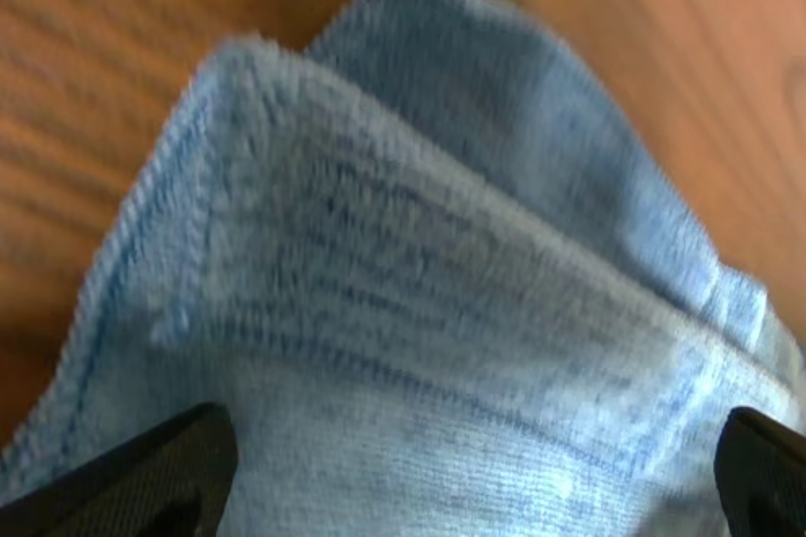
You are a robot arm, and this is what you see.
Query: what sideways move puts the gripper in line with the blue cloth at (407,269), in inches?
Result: Left 0.5 in.
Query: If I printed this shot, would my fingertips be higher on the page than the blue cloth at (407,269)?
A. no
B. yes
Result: A
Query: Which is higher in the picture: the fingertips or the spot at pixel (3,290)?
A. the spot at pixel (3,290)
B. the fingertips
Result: A
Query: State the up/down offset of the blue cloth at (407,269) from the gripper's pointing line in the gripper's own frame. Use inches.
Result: Up 0.7 in.
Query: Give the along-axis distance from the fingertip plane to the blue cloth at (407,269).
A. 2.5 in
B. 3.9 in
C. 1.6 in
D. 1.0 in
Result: D
